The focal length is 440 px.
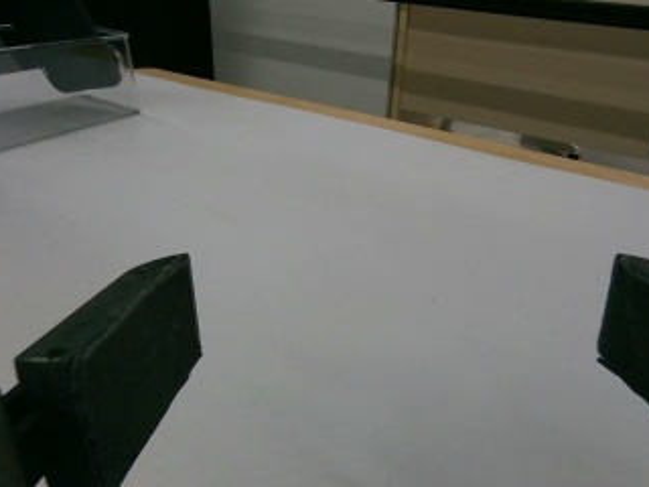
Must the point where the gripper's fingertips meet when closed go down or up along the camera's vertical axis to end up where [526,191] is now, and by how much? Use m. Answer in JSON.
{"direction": "up", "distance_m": 0.049}

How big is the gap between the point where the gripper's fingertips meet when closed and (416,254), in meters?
0.152

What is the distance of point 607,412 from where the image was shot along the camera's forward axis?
168 mm

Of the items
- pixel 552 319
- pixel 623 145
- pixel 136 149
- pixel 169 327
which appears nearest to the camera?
pixel 169 327

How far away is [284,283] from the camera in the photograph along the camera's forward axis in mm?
236

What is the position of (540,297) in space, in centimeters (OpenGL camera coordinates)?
(11.6, -2.9, -22.6)

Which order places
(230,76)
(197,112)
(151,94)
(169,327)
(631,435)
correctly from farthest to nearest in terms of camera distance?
(230,76) → (151,94) → (197,112) → (631,435) → (169,327)

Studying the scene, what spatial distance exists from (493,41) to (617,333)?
1.381m

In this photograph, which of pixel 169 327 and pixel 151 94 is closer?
pixel 169 327

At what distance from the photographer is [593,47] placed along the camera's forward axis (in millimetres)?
1116

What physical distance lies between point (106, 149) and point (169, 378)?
35.4cm

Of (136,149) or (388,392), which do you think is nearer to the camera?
(388,392)

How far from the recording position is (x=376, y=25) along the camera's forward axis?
138.7 centimetres

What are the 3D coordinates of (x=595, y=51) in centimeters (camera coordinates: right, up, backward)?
(72.4, 51.2, -111.7)

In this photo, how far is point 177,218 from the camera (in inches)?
11.44

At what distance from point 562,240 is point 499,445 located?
0.165m

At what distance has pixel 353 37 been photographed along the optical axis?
1.447 m

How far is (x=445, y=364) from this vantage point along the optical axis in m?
0.190

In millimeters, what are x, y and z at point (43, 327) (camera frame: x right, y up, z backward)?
(-125, -38, -206)

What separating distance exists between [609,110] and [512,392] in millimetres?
1292

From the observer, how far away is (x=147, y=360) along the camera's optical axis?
7.4cm

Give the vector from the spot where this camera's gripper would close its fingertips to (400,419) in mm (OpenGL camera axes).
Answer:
(12, -59, -56)

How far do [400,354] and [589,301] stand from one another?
0.113 metres

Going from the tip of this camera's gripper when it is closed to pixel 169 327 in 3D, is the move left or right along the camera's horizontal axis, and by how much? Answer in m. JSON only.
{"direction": "left", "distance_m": 0.045}

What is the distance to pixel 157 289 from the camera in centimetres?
7.9

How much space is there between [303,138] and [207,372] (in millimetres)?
273
